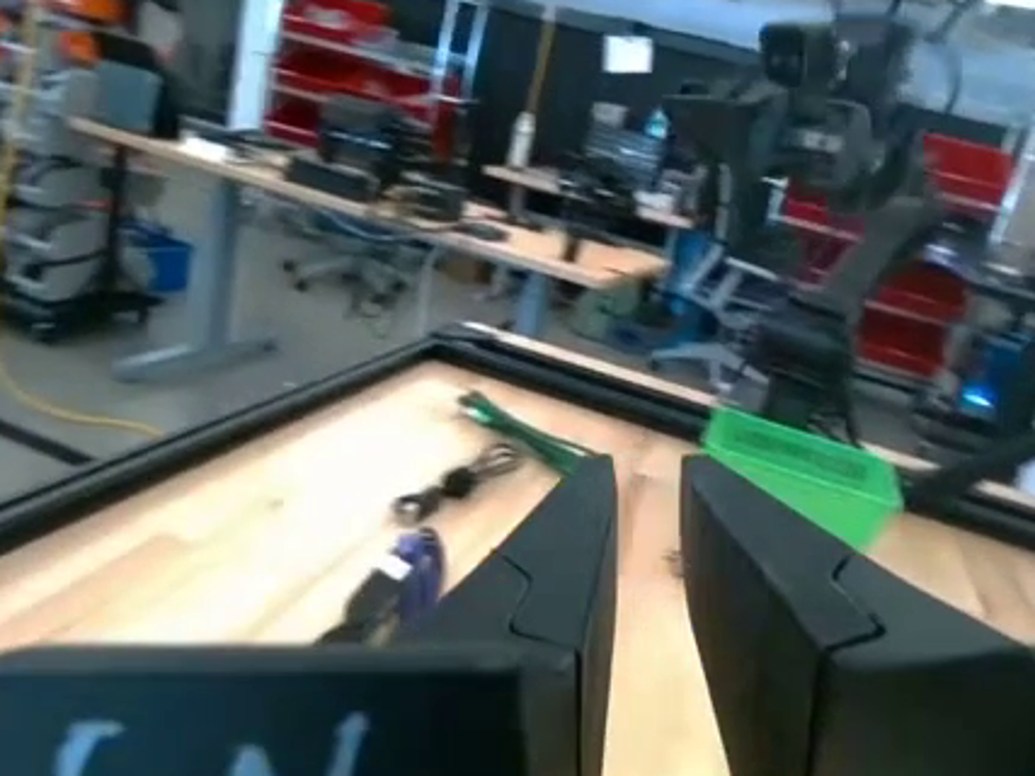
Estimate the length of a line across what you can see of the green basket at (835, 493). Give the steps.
Real size ~ 15.2 cm
Edge pixels: (713, 414), (889, 515)
Size in the image = sqrt((889 - 713)**2 + (515 - 414)**2) = 203 px
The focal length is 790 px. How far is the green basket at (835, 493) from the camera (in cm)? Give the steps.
Depth = focal length * real size / size in the image = 790 * 15.2 / 203 = 59.2 cm
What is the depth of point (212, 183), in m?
2.601
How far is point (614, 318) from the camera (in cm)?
213.9
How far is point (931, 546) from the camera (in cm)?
65.9
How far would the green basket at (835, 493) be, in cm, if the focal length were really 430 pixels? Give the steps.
Depth = focal length * real size / size in the image = 430 * 15.2 / 203 = 32.2 cm
